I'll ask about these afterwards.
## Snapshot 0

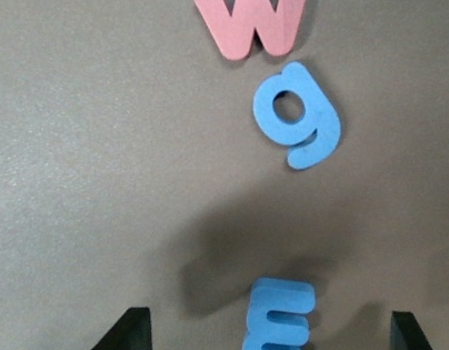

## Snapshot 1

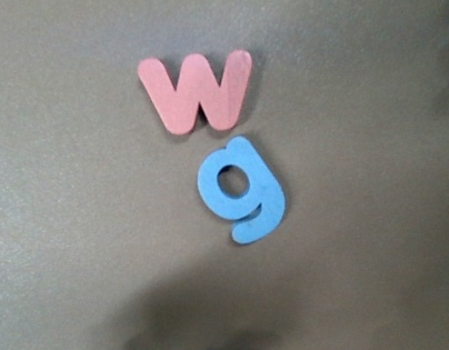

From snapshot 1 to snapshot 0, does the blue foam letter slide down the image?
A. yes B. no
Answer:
B
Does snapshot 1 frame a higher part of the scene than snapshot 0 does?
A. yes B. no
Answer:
A
